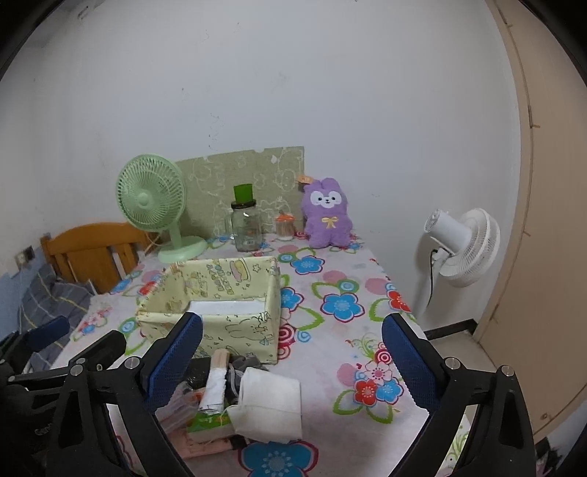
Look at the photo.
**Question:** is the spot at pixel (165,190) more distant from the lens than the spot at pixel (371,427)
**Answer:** yes

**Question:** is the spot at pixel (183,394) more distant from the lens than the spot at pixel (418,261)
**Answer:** no

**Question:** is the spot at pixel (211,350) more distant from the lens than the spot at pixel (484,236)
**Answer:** no

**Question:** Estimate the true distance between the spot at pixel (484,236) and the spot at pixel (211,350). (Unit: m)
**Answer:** 0.748m

